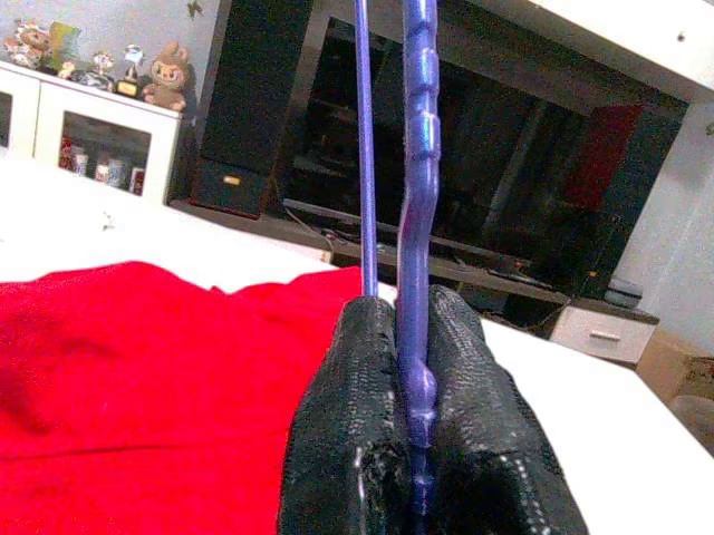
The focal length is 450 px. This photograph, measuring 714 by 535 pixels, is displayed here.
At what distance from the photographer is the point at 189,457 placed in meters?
0.215

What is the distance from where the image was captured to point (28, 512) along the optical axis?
0.176 meters

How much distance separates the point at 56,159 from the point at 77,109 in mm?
155

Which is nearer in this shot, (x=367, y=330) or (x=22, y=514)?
(x=367, y=330)

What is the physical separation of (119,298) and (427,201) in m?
0.217

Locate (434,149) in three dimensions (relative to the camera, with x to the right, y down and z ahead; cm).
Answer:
(1.3, -1.9, 7.7)

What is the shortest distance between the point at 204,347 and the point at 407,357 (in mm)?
205

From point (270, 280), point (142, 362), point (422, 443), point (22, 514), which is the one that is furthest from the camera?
point (270, 280)

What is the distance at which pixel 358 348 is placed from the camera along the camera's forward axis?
7.1 cm

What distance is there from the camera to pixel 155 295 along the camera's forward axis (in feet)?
0.828

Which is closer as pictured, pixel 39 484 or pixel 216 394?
pixel 39 484

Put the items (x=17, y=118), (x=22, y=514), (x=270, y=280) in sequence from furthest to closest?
(x=17, y=118) > (x=270, y=280) > (x=22, y=514)

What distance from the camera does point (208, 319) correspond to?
0.853 ft

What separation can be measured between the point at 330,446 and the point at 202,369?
0.681 feet

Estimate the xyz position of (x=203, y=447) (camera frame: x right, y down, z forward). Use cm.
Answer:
(-7.7, 9.1, 22.1)

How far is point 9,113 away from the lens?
121.2cm

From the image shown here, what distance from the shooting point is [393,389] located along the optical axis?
0.065 metres

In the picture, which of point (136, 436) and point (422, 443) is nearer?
point (422, 443)

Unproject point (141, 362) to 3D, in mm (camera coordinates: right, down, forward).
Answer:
(-111, 51, 228)

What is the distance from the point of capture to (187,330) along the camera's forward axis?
252 mm

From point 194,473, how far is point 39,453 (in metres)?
0.065

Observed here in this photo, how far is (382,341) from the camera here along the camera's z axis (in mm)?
73

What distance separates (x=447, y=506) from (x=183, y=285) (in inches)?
9.39
